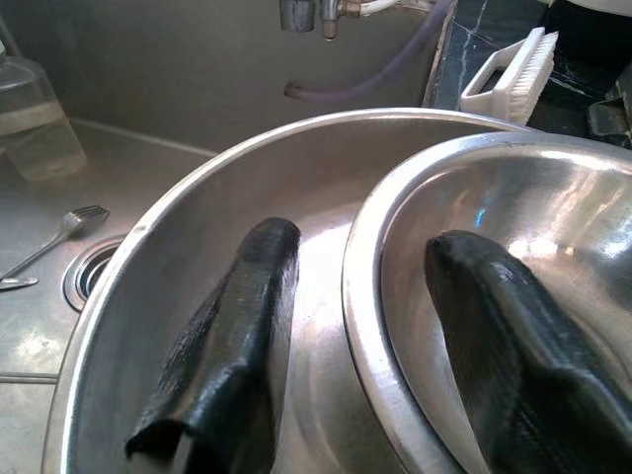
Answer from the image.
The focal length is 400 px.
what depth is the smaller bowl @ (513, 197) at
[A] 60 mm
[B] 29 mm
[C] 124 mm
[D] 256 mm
C
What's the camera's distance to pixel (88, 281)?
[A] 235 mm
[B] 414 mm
B
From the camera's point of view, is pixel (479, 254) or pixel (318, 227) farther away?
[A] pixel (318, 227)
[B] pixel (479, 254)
A
